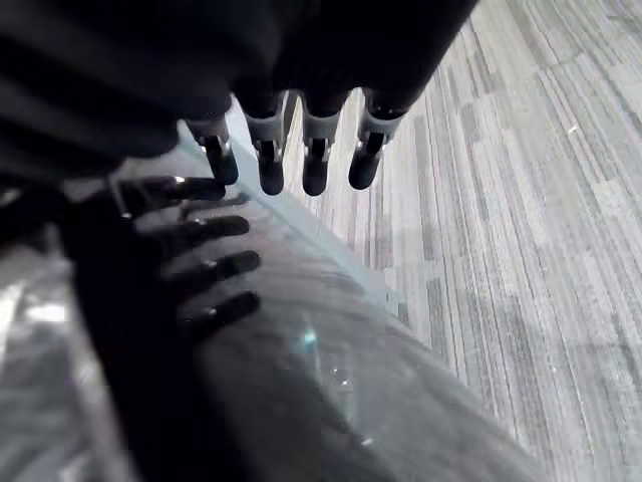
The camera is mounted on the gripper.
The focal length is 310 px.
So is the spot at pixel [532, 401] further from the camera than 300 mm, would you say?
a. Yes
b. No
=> a
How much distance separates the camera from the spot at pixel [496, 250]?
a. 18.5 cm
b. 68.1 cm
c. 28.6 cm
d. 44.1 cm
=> b
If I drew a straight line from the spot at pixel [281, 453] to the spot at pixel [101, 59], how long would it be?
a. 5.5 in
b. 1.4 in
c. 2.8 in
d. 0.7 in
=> a
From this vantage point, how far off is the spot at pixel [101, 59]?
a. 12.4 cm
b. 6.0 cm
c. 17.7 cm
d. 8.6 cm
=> b
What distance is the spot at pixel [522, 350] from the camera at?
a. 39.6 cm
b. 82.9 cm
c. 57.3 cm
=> c
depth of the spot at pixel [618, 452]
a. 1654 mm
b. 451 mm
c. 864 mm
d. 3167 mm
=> b
